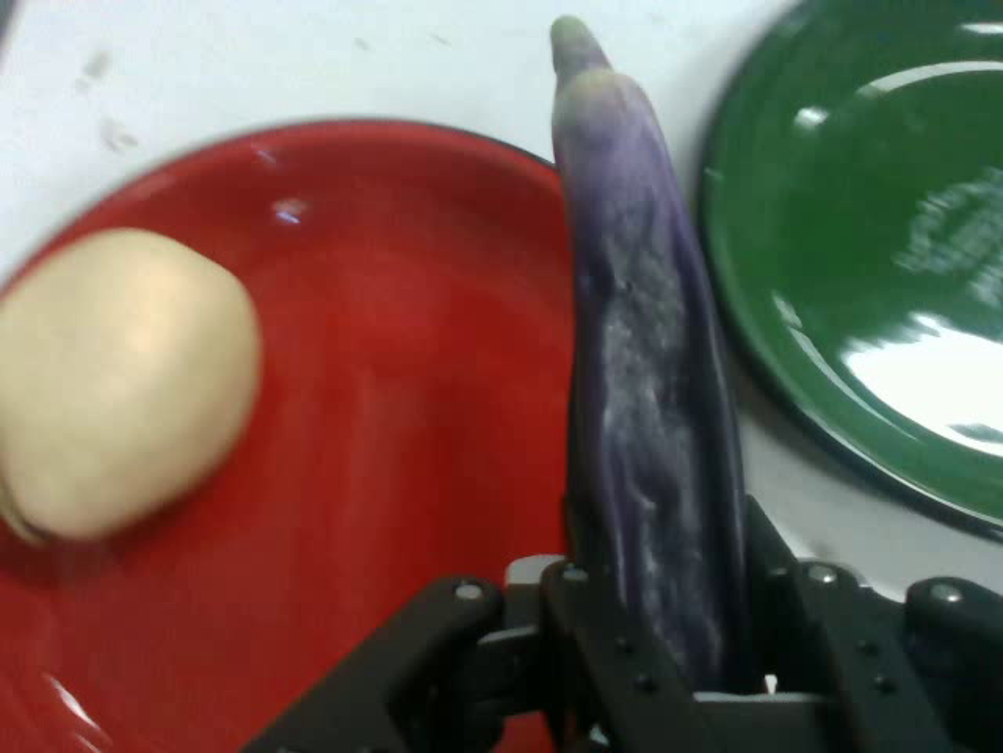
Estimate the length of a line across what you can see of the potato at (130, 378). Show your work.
True size ~ 8.6 cm
Edges: (130, 229), (130, 524)
Size in pixels = 524 - 229 = 295 px
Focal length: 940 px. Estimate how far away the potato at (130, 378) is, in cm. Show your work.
Distance from the camera = focal length * true size / size in pixels = 940 * 8.6 / 295 = 27.4 cm
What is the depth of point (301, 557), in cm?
29.9
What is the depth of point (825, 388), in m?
0.296
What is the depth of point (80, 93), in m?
0.366
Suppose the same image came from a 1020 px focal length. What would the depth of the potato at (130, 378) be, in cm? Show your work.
Distance from the camera = focal length * true size / size in pixels = 1020 * 8.6 / 295 = 29.7 cm
